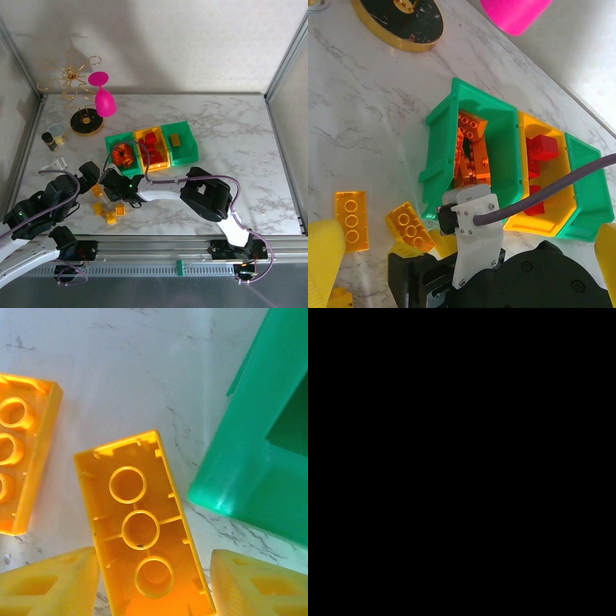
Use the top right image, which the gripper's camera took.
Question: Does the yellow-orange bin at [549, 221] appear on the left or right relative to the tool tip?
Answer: right

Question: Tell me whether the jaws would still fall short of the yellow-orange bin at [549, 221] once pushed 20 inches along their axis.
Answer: no

